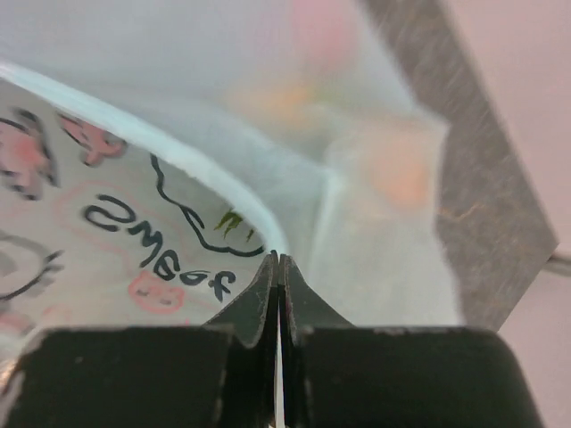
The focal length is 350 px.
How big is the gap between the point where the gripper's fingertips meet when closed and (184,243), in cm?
16.1

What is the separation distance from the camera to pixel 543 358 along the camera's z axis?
52.3 cm

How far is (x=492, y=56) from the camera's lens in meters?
0.409

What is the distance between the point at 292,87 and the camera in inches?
12.90

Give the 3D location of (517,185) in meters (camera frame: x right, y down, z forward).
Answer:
(0.342, -0.044, 0.506)

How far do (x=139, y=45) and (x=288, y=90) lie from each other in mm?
131

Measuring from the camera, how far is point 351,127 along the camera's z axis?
354 millimetres

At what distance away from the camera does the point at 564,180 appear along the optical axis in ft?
1.561

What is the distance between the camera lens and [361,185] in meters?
0.370

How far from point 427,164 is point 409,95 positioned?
8.2 centimetres

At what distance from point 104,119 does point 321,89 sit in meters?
0.196

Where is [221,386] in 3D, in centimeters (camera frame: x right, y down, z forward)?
(-0.6, 1.7, 3.4)

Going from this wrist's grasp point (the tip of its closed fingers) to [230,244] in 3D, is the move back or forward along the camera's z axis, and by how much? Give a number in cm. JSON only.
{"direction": "forward", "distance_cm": 14.9}

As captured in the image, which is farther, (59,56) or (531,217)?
(531,217)

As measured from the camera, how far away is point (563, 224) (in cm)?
54.0

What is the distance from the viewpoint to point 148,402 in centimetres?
3.0

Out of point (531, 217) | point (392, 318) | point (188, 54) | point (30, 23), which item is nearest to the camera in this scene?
point (30, 23)

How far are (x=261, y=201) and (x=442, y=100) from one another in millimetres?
277

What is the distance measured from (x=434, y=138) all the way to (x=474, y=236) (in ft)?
0.543

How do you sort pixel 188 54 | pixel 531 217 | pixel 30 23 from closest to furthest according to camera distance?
pixel 30 23, pixel 188 54, pixel 531 217

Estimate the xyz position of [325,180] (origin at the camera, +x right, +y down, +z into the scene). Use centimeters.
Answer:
(4.1, -3.4, 34.3)

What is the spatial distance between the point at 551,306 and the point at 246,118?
58.6 centimetres

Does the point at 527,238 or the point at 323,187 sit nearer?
the point at 323,187

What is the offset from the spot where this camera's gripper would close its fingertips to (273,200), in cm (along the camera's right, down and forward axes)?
(-0.7, -3.3, 15.3)

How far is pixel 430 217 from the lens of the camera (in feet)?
1.418

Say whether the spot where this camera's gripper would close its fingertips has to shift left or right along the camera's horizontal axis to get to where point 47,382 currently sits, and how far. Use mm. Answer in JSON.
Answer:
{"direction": "left", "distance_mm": 19}

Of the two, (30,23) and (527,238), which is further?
(527,238)
